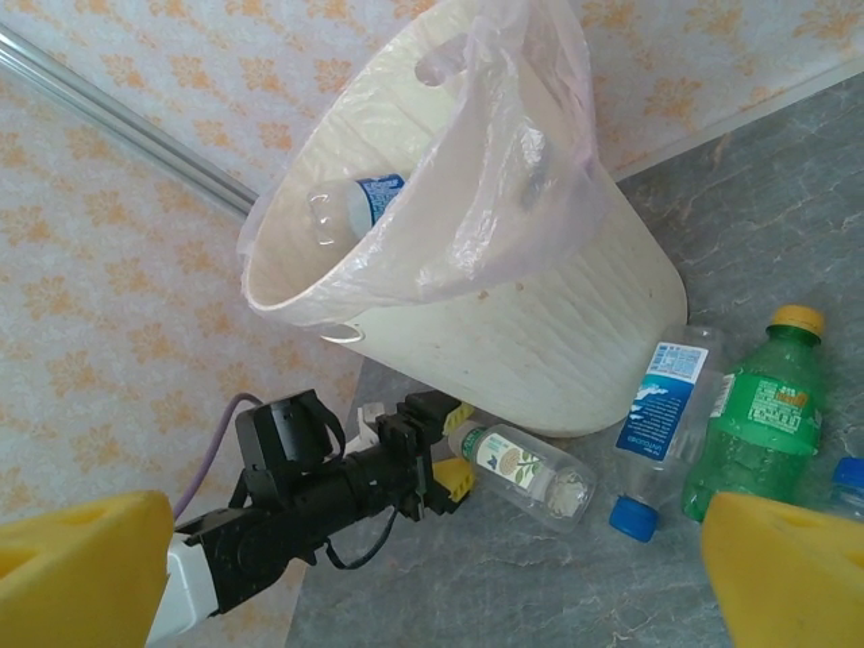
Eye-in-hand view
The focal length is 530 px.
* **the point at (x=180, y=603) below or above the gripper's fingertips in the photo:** below
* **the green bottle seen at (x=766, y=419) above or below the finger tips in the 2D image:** above
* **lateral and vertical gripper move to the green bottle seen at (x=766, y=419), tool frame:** 20 cm right; 12 cm down
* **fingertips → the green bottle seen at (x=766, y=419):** 31 cm
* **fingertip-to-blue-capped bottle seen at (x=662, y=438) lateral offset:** 16 cm right
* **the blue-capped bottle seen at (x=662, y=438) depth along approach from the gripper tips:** 23 cm
